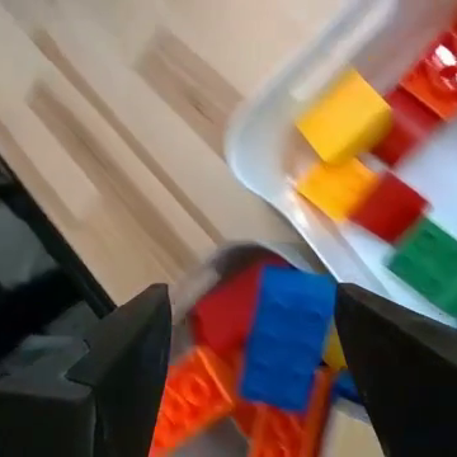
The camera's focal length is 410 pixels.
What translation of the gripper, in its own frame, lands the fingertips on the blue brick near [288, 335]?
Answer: 1.7 cm right, 4.8 cm down, 5.5 cm forward.
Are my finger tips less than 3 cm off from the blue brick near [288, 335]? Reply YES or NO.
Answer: NO.
